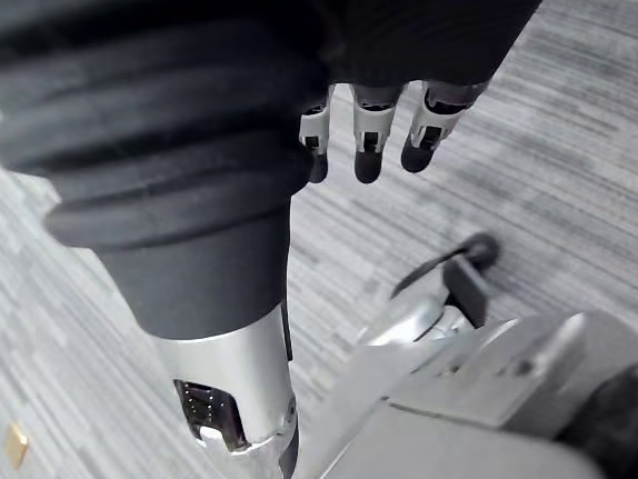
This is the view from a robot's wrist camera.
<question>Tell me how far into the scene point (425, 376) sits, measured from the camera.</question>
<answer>0.155 m</answer>
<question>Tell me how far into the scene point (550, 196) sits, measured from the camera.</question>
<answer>0.549 m</answer>
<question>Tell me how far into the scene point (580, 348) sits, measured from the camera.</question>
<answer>0.113 m</answer>
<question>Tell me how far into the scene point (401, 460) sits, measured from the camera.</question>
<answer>0.115 m</answer>
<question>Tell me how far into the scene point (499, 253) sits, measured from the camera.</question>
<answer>0.565 m</answer>
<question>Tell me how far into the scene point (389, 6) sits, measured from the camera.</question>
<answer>0.060 m</answer>
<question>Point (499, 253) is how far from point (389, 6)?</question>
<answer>0.584 m</answer>
